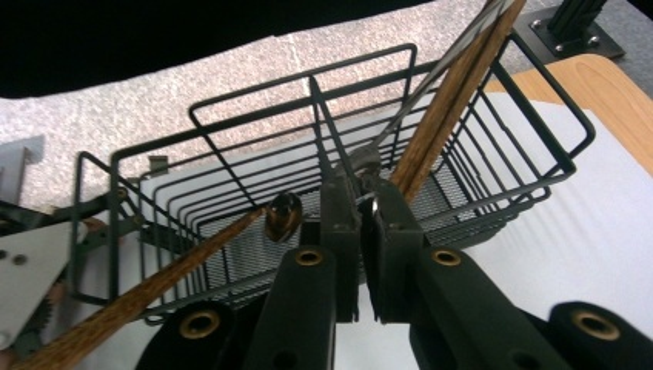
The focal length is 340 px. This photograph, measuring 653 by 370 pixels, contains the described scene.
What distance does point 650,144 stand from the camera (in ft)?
1.027

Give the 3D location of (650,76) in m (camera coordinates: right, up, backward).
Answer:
(1.090, 0.361, -1.118)

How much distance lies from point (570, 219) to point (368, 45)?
3.818 feet

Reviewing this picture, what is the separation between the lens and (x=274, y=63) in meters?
1.267

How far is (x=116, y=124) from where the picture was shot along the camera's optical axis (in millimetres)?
1175

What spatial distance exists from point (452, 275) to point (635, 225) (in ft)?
0.963

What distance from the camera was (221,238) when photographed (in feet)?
0.642

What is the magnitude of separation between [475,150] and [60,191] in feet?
4.077

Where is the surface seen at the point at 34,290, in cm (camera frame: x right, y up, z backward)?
(-14.0, -5.1, -16.0)

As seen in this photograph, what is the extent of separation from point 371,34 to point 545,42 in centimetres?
62.6

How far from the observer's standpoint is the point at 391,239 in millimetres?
76

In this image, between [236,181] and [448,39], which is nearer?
[236,181]

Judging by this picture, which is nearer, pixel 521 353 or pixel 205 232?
pixel 521 353

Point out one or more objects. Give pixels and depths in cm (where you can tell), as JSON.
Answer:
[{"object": "basket", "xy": [231, 154]}, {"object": "utensil", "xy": [368, 162], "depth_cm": 21.7}]

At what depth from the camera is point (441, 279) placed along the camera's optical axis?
6.4 cm

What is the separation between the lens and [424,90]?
182mm

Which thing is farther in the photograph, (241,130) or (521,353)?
(241,130)

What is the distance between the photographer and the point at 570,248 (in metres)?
0.255
